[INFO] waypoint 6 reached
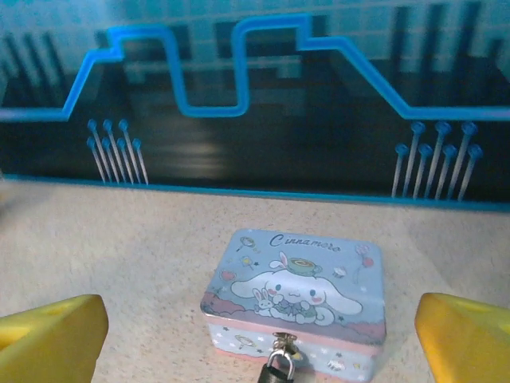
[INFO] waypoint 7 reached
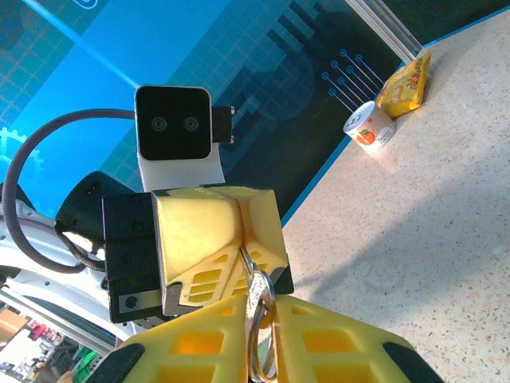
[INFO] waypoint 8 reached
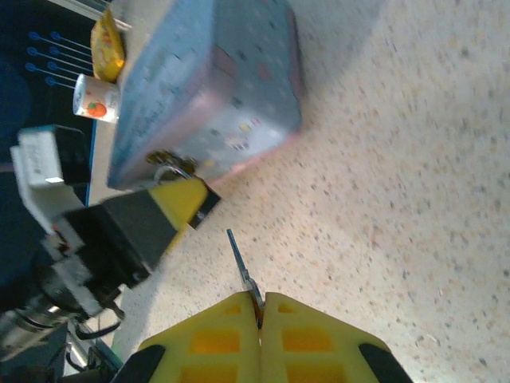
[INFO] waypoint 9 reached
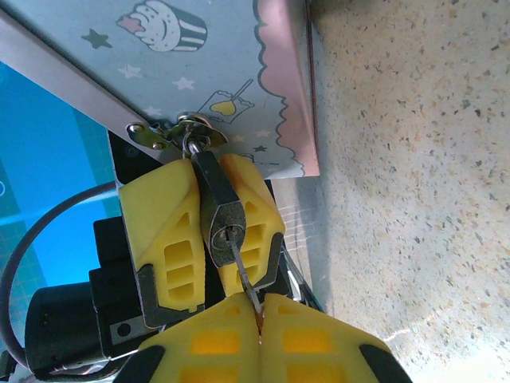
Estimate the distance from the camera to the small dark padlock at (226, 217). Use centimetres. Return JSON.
{"value_cm": 10}
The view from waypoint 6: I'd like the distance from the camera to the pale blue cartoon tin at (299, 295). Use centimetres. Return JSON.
{"value_cm": 31}
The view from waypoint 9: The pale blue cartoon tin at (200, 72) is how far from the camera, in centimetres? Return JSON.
{"value_cm": 9}
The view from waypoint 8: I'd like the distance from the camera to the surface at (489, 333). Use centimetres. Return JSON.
{"value_cm": 13}
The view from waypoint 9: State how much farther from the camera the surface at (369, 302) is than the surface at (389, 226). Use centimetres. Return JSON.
{"value_cm": 7}
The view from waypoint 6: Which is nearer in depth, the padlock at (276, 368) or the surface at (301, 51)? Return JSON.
{"value": "padlock at (276, 368)"}
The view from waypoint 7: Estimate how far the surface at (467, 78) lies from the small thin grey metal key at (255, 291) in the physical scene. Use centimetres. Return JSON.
{"value_cm": 56}
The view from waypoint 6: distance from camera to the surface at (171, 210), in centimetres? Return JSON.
{"value_cm": 57}
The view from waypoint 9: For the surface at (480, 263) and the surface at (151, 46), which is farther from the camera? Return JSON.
{"value": "surface at (480, 263)"}
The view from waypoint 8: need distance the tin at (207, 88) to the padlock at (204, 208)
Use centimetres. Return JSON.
{"value_cm": 10}
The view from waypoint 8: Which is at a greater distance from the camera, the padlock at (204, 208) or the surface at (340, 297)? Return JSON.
{"value": "padlock at (204, 208)"}
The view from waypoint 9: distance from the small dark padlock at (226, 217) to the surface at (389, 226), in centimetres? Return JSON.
{"value_cm": 12}
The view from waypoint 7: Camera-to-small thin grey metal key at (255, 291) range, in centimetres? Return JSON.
{"value_cm": 9}
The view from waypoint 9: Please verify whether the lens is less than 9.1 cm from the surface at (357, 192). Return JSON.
{"value": false}
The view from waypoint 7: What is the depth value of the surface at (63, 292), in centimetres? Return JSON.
{"value_cm": 39}
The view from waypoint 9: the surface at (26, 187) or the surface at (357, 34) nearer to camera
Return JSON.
{"value": "surface at (357, 34)"}
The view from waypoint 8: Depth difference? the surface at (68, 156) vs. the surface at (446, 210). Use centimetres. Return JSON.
{"value_cm": 7}
